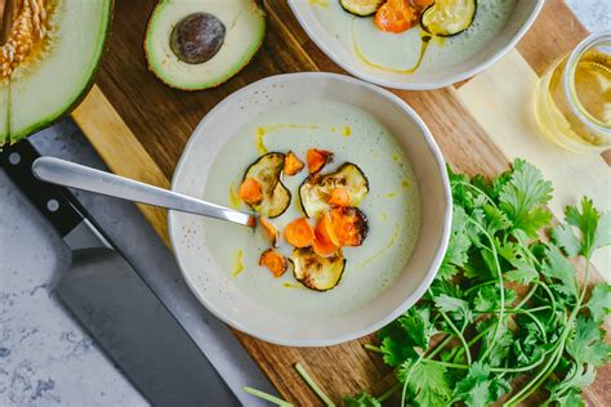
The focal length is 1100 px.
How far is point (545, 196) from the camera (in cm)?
69.3
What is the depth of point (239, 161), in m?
0.68
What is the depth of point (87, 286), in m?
0.72
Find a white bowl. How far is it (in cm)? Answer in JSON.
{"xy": [275, 318], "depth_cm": 67.5}
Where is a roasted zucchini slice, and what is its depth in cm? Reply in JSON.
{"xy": [328, 184], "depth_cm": 66.4}
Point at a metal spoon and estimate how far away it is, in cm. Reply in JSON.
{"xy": [130, 191], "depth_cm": 62.9}
